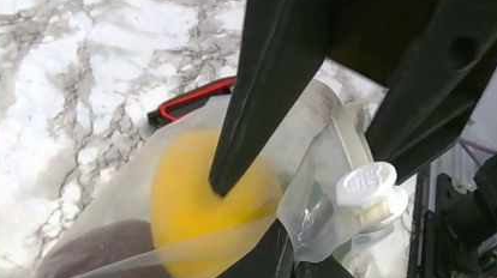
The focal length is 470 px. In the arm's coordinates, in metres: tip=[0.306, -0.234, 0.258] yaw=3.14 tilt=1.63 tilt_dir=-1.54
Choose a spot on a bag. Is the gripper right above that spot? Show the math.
Bag: at (311, 203)
Going straight down, the gripper lands at: (296, 230)
Error right in the picture ≈ 0.001 m
Error up in the picture ≈ 0.007 m
Picture right, in the arm's axes = (cos(yaw), sin(yaw)) = (cos(3.14), sin(3.14)) = (-1.000, 0.002)
Picture up, in the arm's axes = (-sin(yaw), cos(yaw)) = (-0.002, -1.000)
Move = error right × picture right + error up × picture up = 0.001 × (-1.000, 0.002) + 0.007 × (-0.002, -1.000) = (-0.001, -0.007) m
New position = tip + move = (0.306, -0.234) + (-0.001, -0.007) = (0.305, -0.241) m
Distance to move = √((-0.001)² + (-0.007)²) = 0.007 m
Lined up (within 0.02 m)? 0.007 < 0.02, so yes
